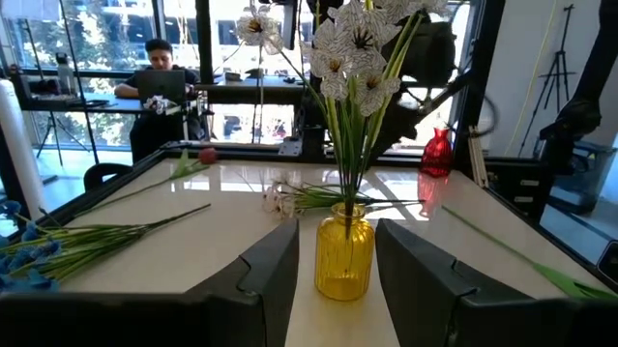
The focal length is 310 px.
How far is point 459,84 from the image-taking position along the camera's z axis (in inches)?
28.58

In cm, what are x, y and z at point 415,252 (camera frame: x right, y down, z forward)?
(2.6, 1.9, 7.5)

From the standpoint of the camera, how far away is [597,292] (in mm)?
361

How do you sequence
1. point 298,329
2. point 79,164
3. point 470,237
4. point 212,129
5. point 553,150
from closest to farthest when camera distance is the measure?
point 298,329 → point 470,237 → point 553,150 → point 212,129 → point 79,164

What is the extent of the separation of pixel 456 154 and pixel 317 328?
634 millimetres

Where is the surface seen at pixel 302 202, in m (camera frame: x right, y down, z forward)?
(-0.012, 0.052, 0.559)

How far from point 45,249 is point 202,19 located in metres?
0.96

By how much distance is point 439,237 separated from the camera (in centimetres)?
48.6

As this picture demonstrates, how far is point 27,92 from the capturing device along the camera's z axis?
2261mm

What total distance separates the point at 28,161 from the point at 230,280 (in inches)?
105.77

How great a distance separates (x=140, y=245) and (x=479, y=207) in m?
0.58

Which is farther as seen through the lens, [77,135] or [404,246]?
[77,135]

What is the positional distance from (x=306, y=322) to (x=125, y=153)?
318.9cm

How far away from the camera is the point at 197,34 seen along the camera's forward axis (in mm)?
1129

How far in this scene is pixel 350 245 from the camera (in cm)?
31.9

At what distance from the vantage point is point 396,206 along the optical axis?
585mm

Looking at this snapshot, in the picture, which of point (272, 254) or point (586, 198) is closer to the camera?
point (272, 254)

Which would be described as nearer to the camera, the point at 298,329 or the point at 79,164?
the point at 298,329

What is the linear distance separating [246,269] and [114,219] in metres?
0.53

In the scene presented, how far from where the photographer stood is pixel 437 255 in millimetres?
73

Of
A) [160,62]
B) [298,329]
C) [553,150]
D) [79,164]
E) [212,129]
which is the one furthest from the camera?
[79,164]

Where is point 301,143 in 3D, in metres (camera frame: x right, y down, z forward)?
(-0.021, -0.083, 0.879)

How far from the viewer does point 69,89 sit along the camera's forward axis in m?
2.38
